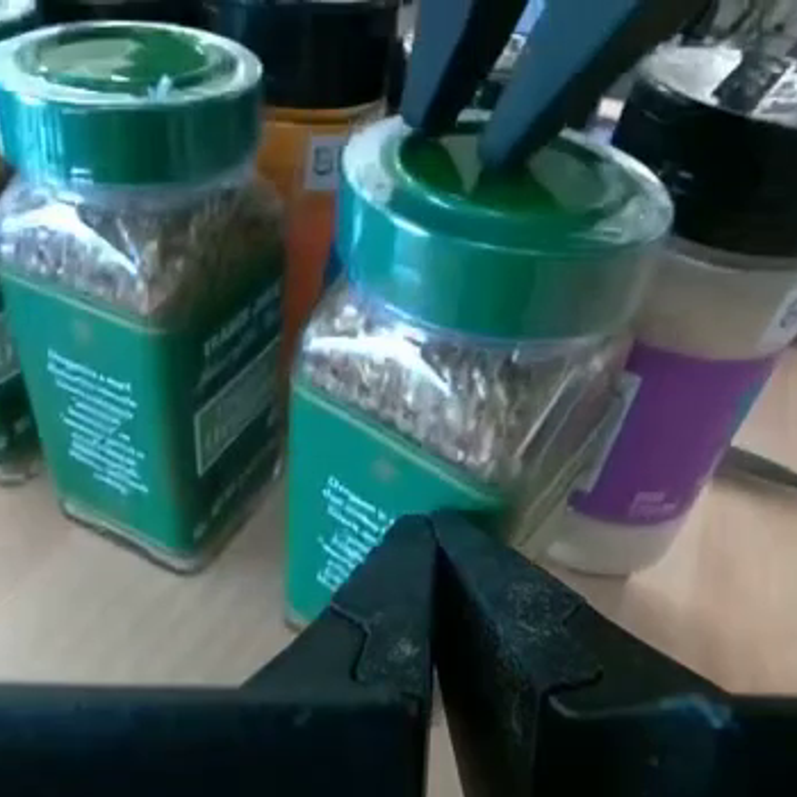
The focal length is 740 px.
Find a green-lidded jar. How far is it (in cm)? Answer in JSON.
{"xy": [137, 219], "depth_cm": 11.6}
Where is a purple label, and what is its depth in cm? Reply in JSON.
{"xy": [691, 395], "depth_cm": 14.2}
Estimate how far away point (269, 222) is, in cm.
13.9
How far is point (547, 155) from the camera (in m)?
0.101
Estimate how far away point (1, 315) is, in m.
0.157
